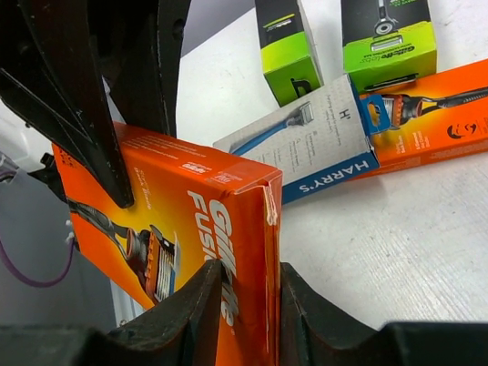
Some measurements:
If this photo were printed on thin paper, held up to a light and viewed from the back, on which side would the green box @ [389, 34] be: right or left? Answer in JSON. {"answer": "left"}
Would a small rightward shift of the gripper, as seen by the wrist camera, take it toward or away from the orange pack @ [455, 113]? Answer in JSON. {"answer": "toward"}
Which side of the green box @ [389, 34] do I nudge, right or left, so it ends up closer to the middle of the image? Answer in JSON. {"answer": "right"}
